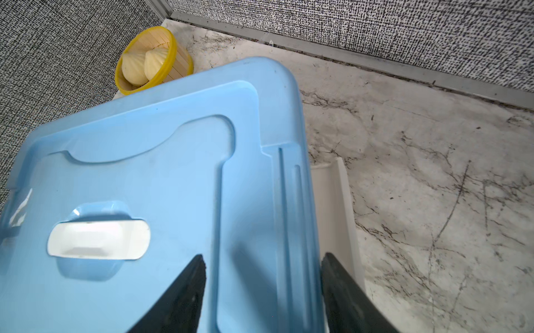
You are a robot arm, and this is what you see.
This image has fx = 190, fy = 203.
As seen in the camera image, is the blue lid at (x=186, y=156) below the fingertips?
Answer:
No.
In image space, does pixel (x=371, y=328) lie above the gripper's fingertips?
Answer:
No.
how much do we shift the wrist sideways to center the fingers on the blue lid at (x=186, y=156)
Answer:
2.1 inches left.
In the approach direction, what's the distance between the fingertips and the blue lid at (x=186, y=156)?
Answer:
2.6 inches.
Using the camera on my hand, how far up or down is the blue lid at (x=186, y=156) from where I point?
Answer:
1.0 inches up.
